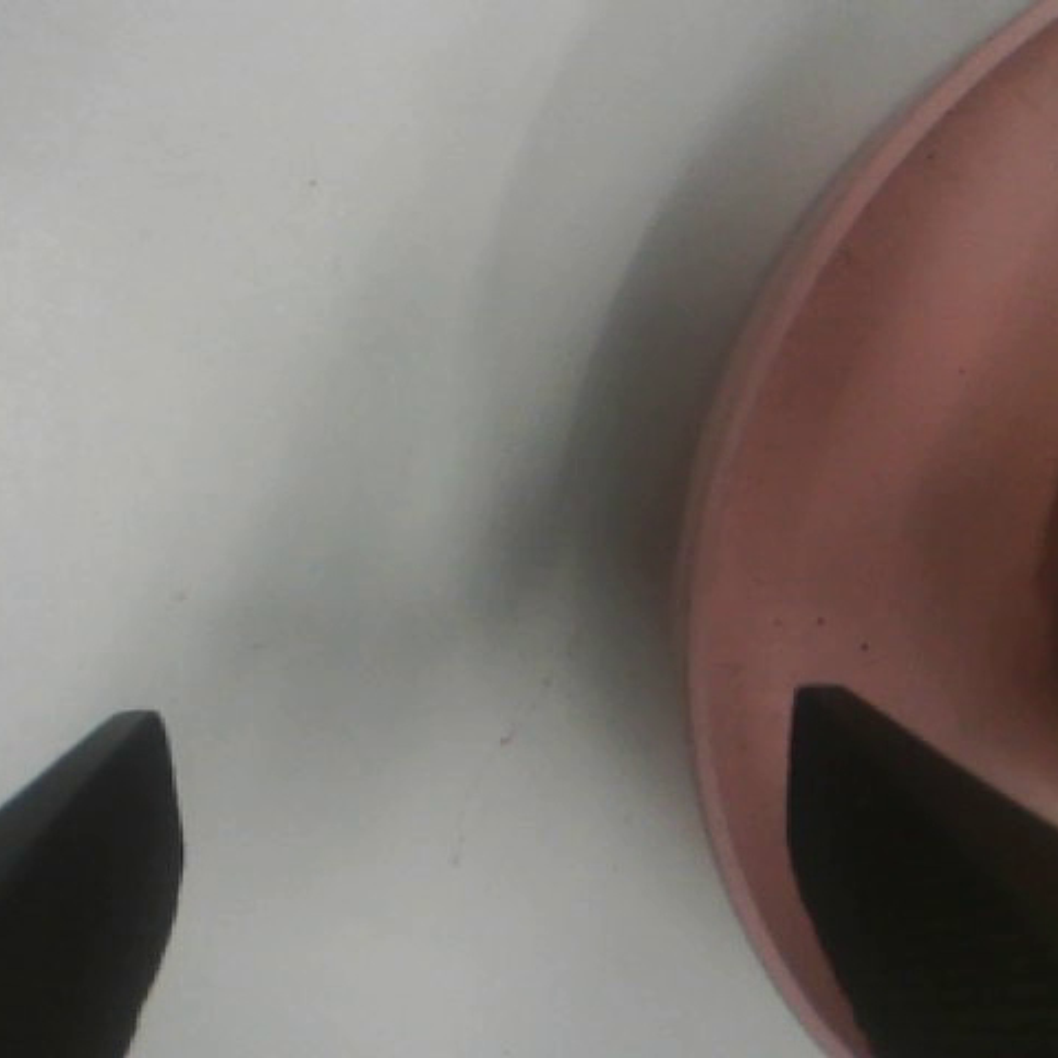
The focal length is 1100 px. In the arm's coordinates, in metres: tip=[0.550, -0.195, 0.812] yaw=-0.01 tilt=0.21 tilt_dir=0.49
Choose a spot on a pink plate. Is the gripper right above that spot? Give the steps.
Pink plate: at (946, 340)
Where the gripper would land: (388, 585)
Error right in the picture: about 0.091 m
Error up in the picture: about 0.039 m
Picture right, in the arm's axes = (cos(yaw), sin(yaw)) = (cos(-0.01), sin(-0.01)) = (1.000, -0.010)
Picture up, in the arm's axes = (-sin(yaw), cos(yaw)) = (0.010, 1.000)
Move = error right * picture right + error up * picture up = 0.091 * (1.000, -0.010) + 0.039 * (0.010, 1.000) = (0.091, 0.038) m
New position = tip + move = (0.550, -0.195) + (0.091, 0.038) = (0.641, -0.157) m
Distance to move = sqrt(0.091^2 + 0.038^2) = 0.099 m
Lined up (within 0.02 m)? 0.099 >= 0.02, so no
